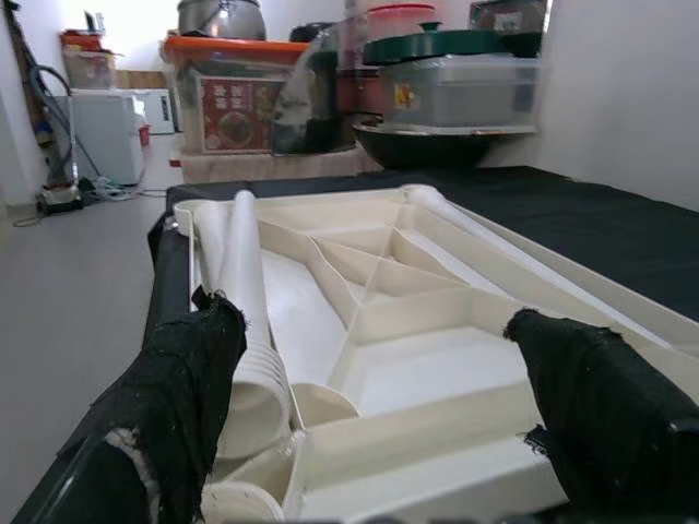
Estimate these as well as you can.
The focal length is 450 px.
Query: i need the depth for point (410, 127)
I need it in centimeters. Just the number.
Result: 99.0
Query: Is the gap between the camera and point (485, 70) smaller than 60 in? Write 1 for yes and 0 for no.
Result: 1
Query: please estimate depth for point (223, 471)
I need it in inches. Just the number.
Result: 7.8
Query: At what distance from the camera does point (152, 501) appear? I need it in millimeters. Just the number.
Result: 63
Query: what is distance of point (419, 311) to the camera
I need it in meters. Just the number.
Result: 0.364
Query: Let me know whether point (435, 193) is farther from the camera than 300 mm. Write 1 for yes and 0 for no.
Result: 1
